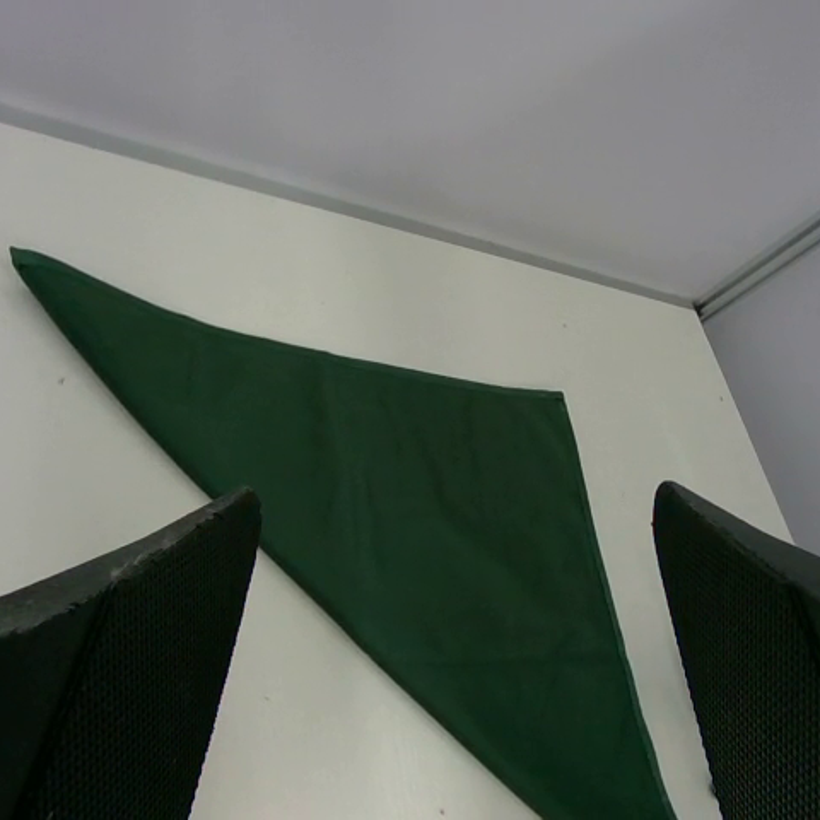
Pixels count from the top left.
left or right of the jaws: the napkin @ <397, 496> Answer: left
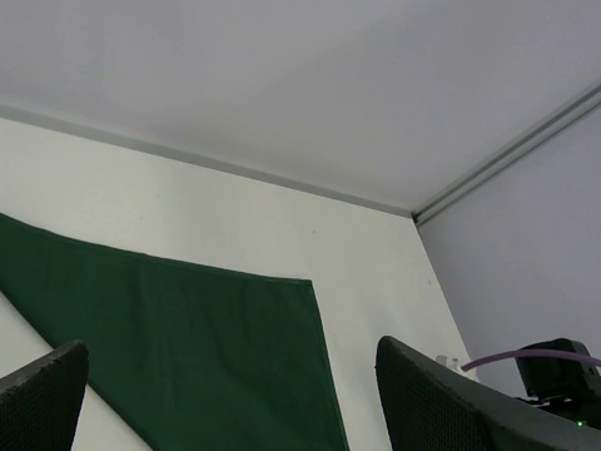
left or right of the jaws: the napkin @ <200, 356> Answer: left
